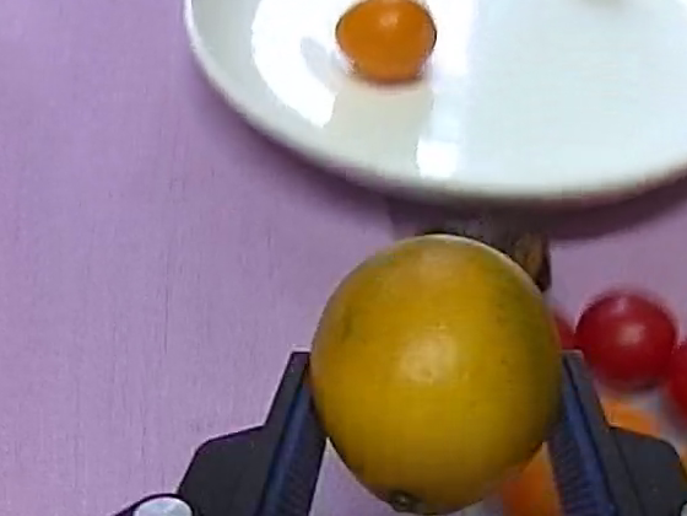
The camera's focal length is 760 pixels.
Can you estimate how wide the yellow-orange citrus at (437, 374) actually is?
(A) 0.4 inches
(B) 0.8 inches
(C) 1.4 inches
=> (C) 1.4 inches
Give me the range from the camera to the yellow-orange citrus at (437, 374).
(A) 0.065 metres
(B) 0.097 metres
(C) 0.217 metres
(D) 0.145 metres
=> (B) 0.097 metres
